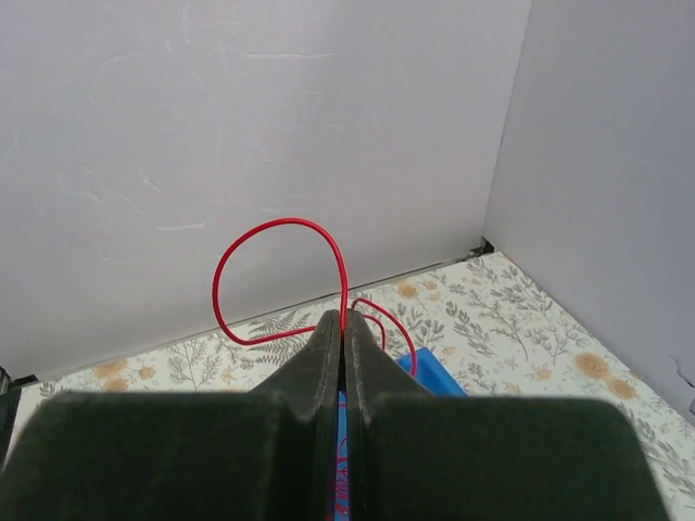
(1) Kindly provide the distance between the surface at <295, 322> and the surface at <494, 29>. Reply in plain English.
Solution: Estimated: 18.1 in.
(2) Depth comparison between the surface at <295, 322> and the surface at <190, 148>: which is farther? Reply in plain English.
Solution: The more distant is the surface at <295, 322>.
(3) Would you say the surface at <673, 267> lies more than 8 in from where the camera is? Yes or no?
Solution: yes
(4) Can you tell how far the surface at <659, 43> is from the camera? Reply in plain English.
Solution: Looks like 16.4 in.
